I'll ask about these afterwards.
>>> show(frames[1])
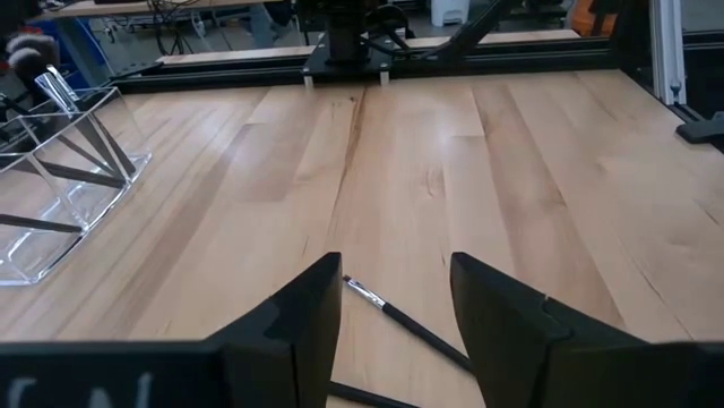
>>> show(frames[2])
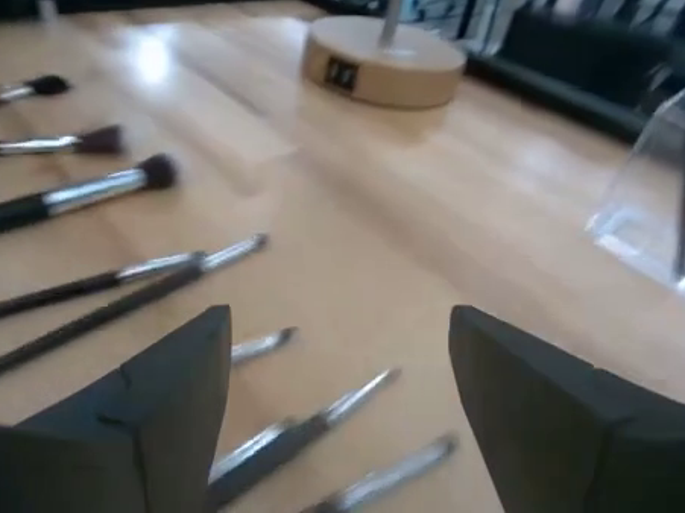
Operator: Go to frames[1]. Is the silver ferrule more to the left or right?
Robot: Left
